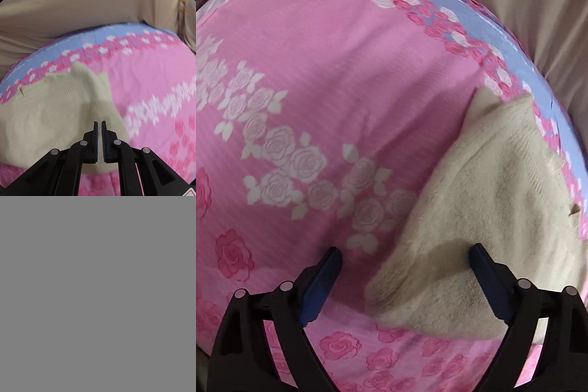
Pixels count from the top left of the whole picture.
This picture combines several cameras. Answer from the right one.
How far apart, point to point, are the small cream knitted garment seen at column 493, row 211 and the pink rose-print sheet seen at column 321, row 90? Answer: ~16.1 cm
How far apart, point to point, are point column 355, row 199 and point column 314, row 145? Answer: ~4.5 cm
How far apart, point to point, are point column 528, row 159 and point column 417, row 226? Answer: ~14.6 cm
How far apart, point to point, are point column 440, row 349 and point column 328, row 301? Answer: ~12.3 cm
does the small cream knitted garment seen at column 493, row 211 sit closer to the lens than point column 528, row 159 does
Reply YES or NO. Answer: YES
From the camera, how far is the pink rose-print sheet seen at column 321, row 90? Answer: ~11.4 cm
